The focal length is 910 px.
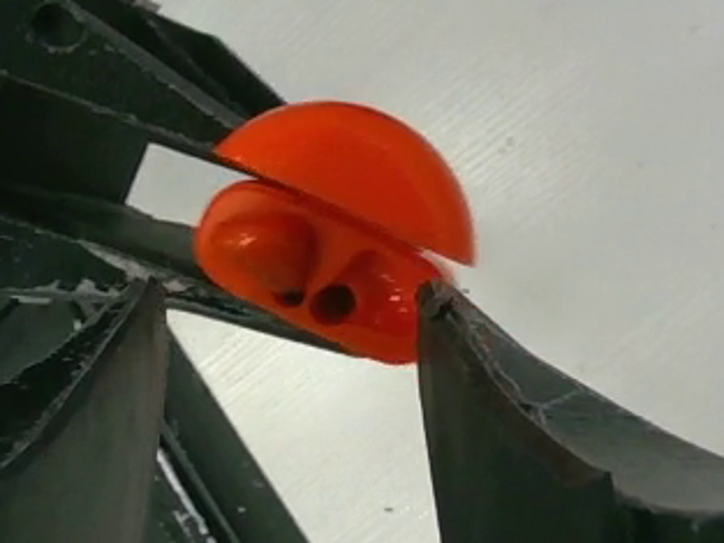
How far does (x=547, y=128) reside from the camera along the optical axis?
1.333 ft

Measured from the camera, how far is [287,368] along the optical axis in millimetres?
441

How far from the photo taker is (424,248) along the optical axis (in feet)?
0.48

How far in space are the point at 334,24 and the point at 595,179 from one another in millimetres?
147

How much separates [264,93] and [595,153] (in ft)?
0.76

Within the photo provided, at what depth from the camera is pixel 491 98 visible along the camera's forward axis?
0.41 metres

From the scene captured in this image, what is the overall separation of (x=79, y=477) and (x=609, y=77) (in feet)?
1.16

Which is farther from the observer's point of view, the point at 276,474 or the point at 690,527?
the point at 276,474

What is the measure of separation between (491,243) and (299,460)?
0.453 ft

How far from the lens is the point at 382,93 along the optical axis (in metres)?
0.43

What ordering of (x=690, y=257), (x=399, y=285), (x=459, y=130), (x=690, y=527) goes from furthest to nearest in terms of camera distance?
(x=459, y=130)
(x=690, y=257)
(x=399, y=285)
(x=690, y=527)

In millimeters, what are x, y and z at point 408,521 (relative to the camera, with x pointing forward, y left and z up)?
(421, -20, -112)

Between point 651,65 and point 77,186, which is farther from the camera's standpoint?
point 651,65

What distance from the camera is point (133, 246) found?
0.17 metres

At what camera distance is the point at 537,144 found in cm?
40.7

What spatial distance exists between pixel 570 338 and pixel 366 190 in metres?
0.28

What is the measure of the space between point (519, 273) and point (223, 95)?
9.82 inches

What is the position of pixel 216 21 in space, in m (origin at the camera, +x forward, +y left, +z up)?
(0.461, 0.076, 0.131)

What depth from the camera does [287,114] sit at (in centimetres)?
14.4

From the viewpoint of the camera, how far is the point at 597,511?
0.214 ft

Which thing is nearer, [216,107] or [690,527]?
[690,527]

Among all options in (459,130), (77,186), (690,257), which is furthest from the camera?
(459,130)

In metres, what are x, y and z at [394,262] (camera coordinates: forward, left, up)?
(0.154, -0.005, 0.002)
